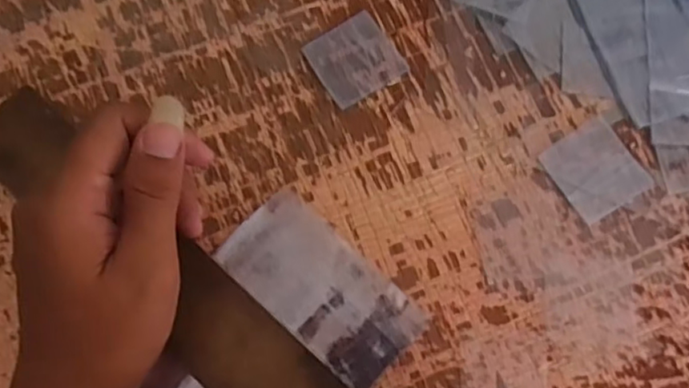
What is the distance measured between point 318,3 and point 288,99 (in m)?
0.065

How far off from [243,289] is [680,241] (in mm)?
233

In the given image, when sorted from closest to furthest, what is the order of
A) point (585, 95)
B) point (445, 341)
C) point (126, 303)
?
point (126, 303) → point (445, 341) → point (585, 95)

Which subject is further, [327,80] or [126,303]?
[327,80]

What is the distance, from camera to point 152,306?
254mm

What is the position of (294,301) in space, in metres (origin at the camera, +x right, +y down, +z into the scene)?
(-0.026, 0.055, 0.313)

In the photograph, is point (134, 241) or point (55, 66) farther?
point (55, 66)

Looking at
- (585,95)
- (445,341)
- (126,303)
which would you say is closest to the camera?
(126,303)

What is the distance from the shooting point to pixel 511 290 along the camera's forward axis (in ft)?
1.041

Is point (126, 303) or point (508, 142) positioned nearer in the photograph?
point (126, 303)

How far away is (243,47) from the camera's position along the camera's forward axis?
356 mm

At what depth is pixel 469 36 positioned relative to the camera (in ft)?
1.175

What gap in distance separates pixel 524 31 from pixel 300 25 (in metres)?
0.133

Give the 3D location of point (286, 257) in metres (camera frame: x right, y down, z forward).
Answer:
(-0.031, 0.034, 0.321)

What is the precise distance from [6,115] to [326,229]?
0.632 feet

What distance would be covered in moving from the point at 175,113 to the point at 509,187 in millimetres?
182

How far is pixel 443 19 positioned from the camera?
0.362m

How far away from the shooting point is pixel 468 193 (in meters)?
0.331

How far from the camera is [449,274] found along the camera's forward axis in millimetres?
320

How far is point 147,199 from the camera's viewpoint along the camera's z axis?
25.5 centimetres

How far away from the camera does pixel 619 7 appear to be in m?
0.356

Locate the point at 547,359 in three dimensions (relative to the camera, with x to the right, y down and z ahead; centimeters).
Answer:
(10.3, 8.4, 30.8)

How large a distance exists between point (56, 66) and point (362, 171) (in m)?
0.189
